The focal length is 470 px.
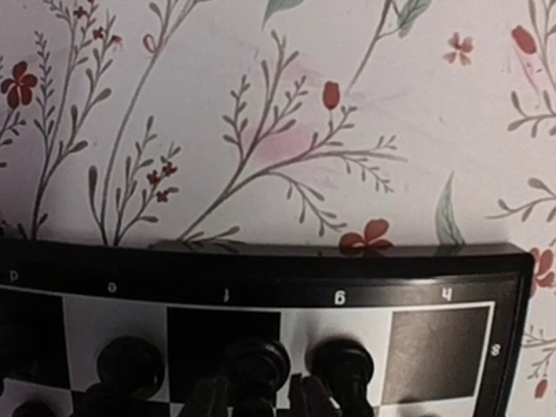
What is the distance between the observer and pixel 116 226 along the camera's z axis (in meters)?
0.140

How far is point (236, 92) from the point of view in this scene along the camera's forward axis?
0.442 feet

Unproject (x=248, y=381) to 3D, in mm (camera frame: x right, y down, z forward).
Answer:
(-8, 48, 124)

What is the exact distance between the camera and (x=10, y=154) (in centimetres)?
13.5

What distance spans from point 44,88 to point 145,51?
35 millimetres

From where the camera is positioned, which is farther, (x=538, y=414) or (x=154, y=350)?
(x=538, y=414)

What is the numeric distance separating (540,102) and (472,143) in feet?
0.099

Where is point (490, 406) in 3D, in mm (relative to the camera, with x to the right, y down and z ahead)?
(70, 67, 136)

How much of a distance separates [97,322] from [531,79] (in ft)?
0.513

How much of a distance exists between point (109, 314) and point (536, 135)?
0.476ft

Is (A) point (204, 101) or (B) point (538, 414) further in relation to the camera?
(B) point (538, 414)

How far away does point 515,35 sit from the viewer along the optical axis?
135mm

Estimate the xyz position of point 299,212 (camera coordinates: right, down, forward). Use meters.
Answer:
(0.006, 0.001, 0.141)

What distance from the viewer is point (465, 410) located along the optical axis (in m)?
0.136

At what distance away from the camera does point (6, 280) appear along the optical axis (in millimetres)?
124

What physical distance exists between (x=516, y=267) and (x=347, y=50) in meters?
0.084

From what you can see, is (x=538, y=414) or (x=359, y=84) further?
(x=538, y=414)

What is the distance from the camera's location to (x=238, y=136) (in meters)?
0.137

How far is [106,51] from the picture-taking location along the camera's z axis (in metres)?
0.131

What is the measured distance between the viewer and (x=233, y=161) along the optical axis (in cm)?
13.8

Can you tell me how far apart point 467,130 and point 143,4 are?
10.8 cm
